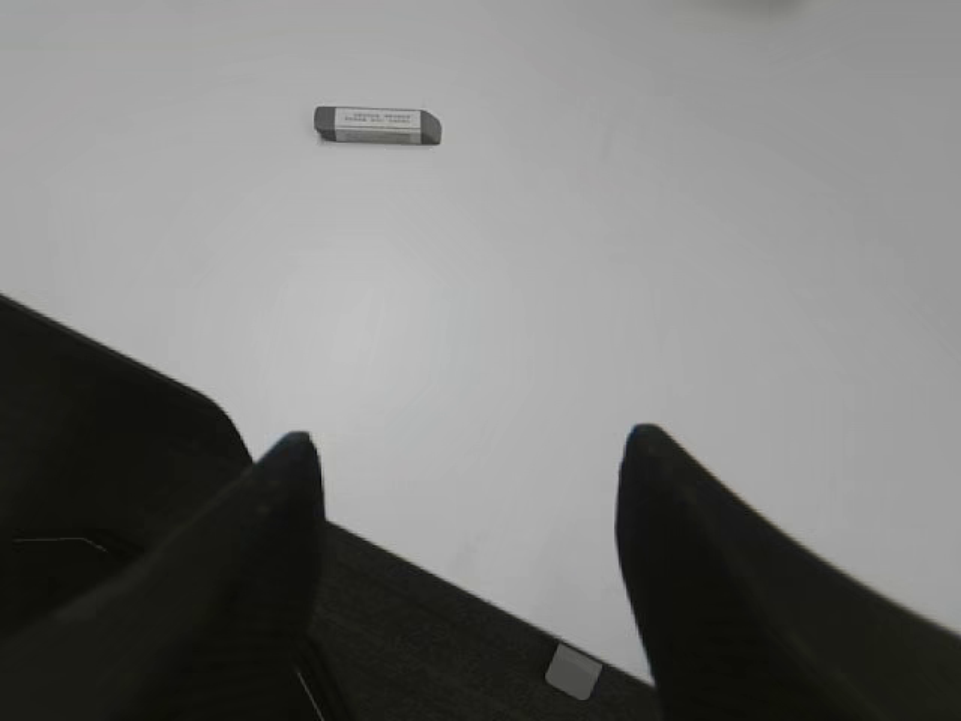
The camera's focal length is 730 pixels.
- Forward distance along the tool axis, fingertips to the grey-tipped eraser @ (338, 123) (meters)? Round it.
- It's 0.29 m.
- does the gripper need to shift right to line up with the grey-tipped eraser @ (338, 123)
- No
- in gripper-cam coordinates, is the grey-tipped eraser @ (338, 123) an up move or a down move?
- Direction: up.
